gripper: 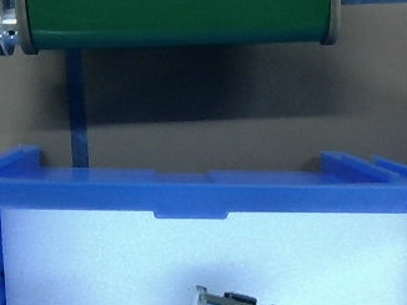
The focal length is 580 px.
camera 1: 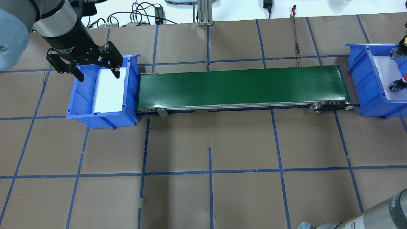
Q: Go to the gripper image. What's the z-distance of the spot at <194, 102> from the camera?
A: The camera's distance to the spot at <194, 102> comes out to 0.362 m.
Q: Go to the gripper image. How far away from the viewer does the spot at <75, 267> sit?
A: As far as I can tell, the spot at <75, 267> is 0.343 m from the camera.
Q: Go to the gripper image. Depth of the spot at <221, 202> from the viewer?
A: Seen from the camera, the spot at <221, 202> lies at a depth of 0.231 m.
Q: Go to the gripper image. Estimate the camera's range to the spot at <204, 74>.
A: From where the picture was taken, the spot at <204, 74> is about 0.361 m away.
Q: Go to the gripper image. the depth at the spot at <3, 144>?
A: From where the picture was taken, the spot at <3, 144> is about 0.360 m away.
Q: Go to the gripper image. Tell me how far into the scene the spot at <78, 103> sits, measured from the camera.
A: The spot at <78, 103> has a depth from the camera of 0.359 m.
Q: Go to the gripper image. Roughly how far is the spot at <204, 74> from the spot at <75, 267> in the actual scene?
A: From the spot at <204, 74> to the spot at <75, 267> it is 0.141 m.
